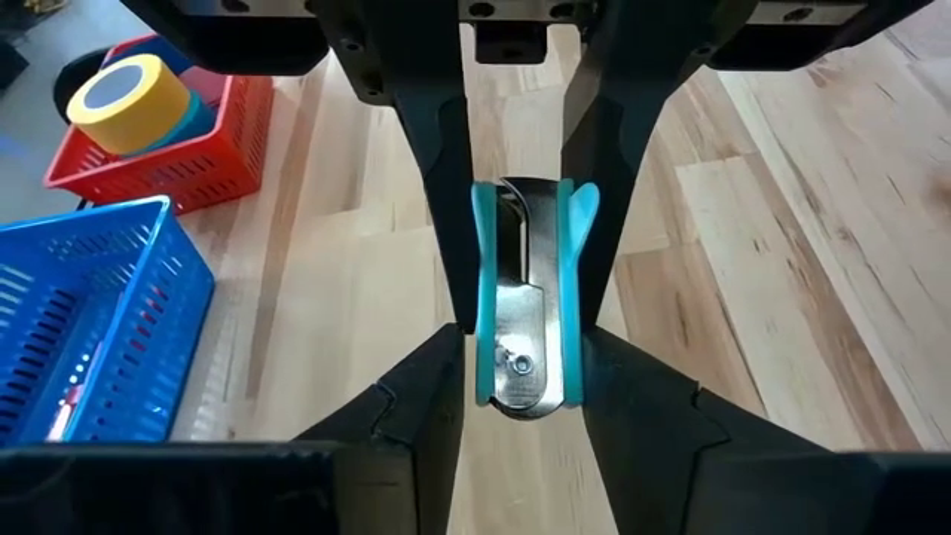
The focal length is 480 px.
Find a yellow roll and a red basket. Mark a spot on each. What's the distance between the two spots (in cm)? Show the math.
Yellow roll: pixel (127, 106), depth ≈ 26.7 cm
Red basket: pixel (202, 170), depth ≈ 29.3 cm
Difference in the image plane ≈ 4.1 cm
Depth difference = 29.3 - 26.7 = 2.6 cm
Straight-line distance = sqrt(difference in the image plane^2 + depth difference^2) = sqrt(4.1^2 + 2.6^2) = 4.9 cm
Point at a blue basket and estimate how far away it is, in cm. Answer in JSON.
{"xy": [107, 280], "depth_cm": 28.4}
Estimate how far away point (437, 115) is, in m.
0.104
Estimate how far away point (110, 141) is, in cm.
27.7
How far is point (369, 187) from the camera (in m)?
0.298
